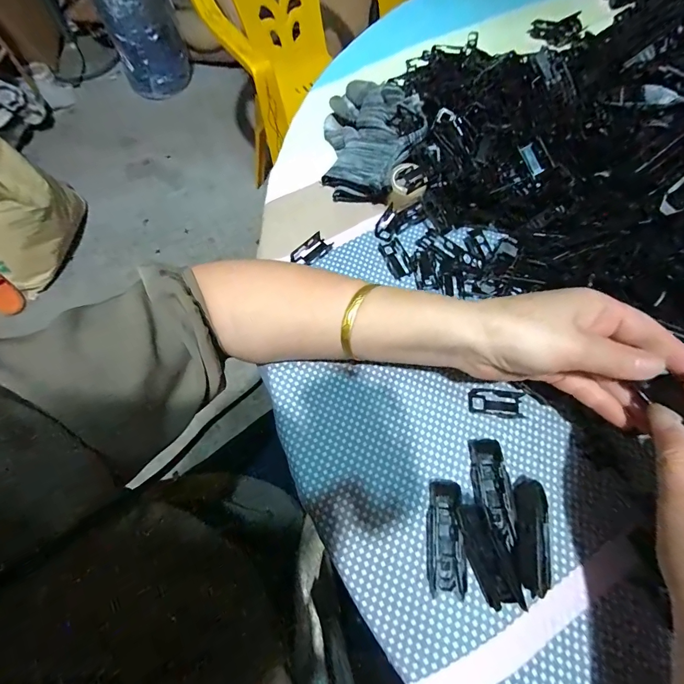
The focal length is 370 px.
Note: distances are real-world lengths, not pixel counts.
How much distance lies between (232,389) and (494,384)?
0.970 meters

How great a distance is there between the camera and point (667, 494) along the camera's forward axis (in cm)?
17.6

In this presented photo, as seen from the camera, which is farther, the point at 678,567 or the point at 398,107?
the point at 398,107

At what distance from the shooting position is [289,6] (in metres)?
1.157

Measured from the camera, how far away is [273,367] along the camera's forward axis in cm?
30.2

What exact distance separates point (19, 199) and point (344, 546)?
141.9 centimetres

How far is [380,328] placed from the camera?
236 mm

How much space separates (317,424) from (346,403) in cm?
2.7

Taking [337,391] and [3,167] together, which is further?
[3,167]

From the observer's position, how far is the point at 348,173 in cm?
36.7

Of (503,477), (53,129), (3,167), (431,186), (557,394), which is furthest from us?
(53,129)

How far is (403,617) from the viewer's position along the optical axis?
0.755ft

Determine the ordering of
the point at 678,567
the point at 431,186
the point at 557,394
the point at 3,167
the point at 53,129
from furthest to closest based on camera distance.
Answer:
the point at 53,129
the point at 3,167
the point at 431,186
the point at 557,394
the point at 678,567

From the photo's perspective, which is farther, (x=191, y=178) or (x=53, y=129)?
(x=53, y=129)

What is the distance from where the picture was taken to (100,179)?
5.255 ft

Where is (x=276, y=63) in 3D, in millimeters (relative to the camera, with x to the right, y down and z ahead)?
(-224, -953, 1258)

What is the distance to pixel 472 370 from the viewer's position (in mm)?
232

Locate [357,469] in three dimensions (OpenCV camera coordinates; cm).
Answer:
(1.2, 9.2, 26.6)

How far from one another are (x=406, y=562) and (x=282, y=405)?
0.139m

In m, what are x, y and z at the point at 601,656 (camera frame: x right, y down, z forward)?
(0.154, 0.187, 0.220)

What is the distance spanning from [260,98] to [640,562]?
113.2cm

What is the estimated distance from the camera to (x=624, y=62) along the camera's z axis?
0.322 metres

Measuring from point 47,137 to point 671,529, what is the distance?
8.604 ft
